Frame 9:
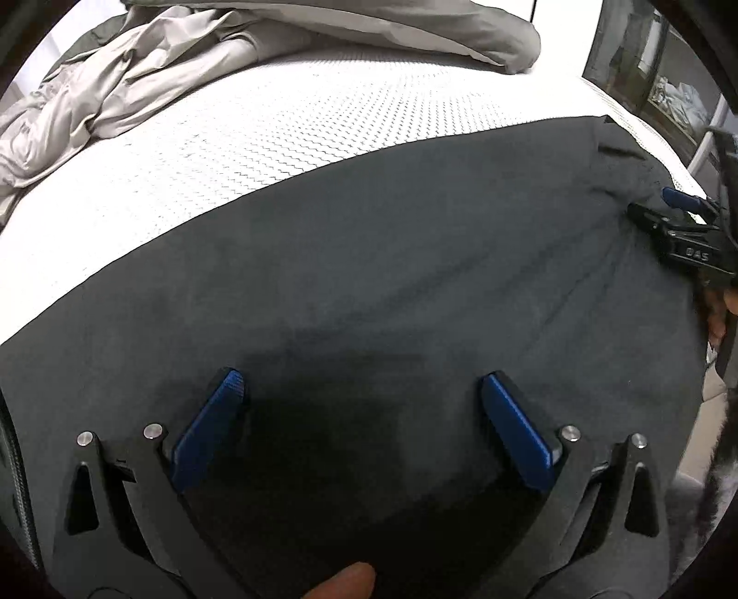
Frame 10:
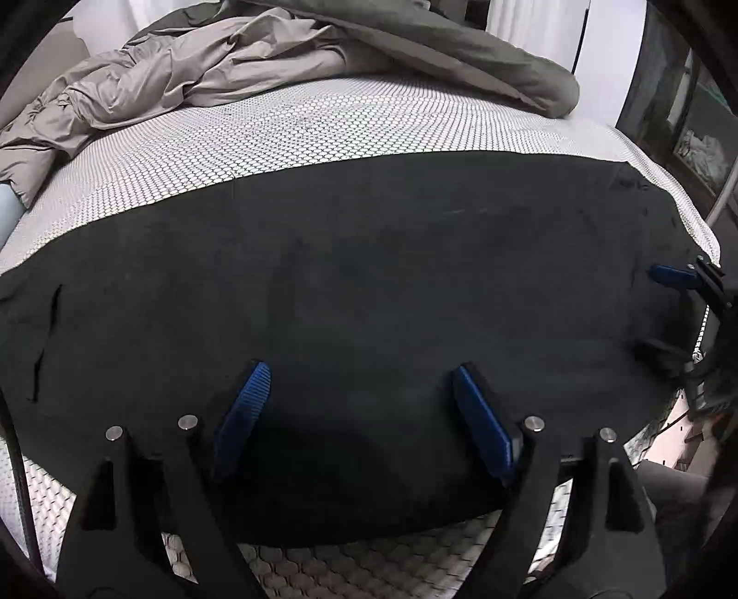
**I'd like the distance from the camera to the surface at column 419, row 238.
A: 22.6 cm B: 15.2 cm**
B

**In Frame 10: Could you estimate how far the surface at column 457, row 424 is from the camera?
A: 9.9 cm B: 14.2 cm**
A

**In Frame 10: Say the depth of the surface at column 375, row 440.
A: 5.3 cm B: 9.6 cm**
B

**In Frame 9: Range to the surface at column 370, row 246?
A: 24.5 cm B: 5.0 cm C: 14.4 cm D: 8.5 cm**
C

